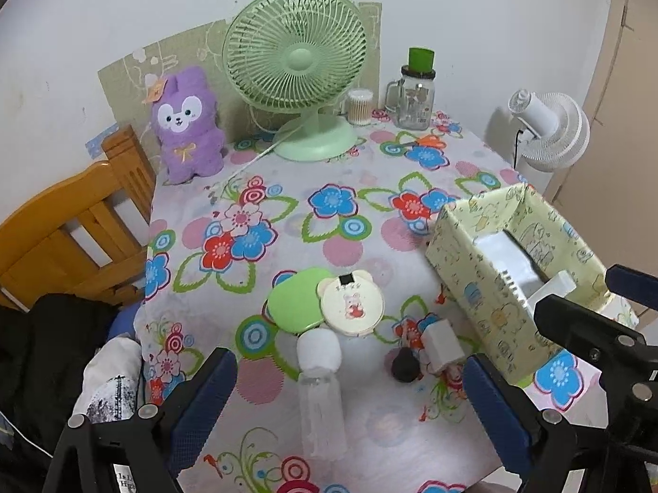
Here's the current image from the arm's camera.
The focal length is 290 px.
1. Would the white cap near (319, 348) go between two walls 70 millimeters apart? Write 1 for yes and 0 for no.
1
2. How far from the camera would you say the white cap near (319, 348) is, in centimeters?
29.9 centimeters
